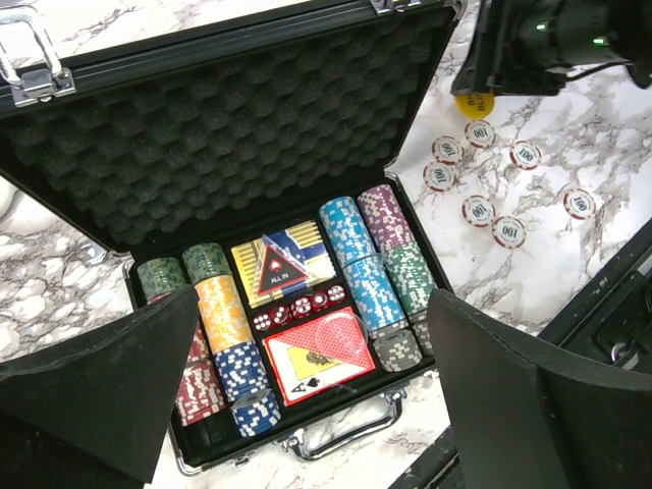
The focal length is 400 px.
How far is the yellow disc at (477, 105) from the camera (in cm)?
45.7
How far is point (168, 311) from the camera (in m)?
0.121
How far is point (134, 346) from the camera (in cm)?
10.0
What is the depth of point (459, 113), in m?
0.509
